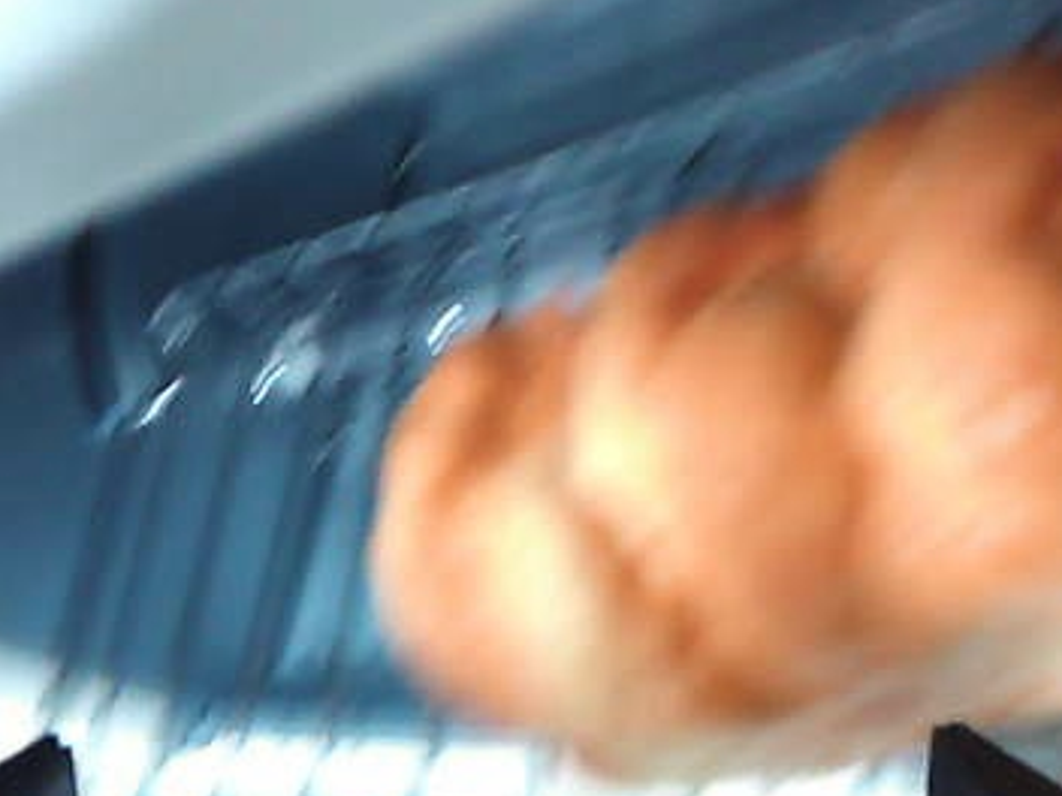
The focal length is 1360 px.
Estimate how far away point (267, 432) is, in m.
0.318
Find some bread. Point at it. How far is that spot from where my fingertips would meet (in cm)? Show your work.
Where the fingertips would meet: at (512, 774), depth ≈ 12.3 cm
Bread: at (930, 453), depth ≈ 10.7 cm
Forward = object depth - fingertip depth = 10.7 - 12.3 = -1.6 cm
Right of the fingertips ≈ 3.3 cm
Down from the fingertips ≈ -2.9 cm
Distance = √(forward² + right² + down²) = √((-1.6)² + 3.3² + (-2.9)²) = 4.7 cm
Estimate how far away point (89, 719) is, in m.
0.286
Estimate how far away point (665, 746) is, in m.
0.137
